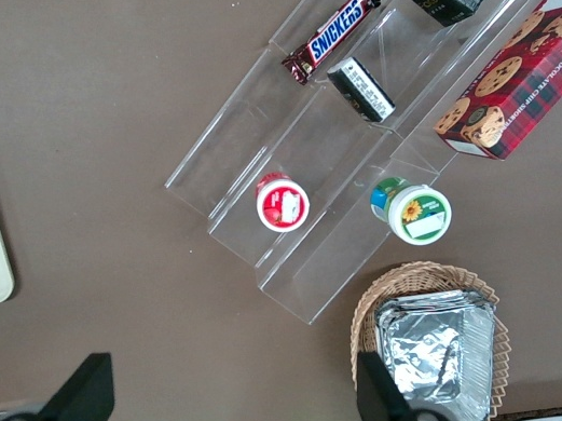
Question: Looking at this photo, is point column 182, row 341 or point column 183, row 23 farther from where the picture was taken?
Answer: point column 182, row 341

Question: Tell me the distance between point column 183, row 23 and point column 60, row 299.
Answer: 427 millimeters

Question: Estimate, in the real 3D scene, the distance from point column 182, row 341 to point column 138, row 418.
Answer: 148 millimeters

